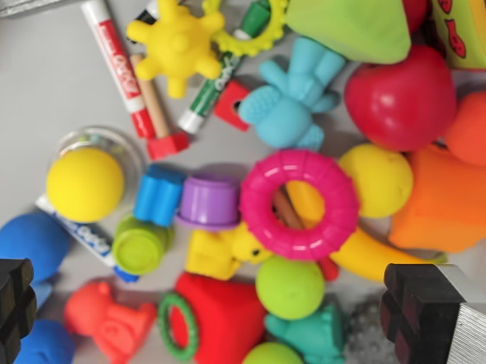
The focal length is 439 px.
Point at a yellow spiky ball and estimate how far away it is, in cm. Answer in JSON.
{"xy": [177, 43], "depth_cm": 30.6}
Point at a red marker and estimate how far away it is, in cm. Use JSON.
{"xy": [119, 67], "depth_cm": 36.5}
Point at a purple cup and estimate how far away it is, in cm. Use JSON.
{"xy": [209, 201], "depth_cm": 36.6}
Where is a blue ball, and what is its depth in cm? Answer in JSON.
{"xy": [31, 245], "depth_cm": 37.8}
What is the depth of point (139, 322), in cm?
41.4
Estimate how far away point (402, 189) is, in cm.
35.3
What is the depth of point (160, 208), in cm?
38.6
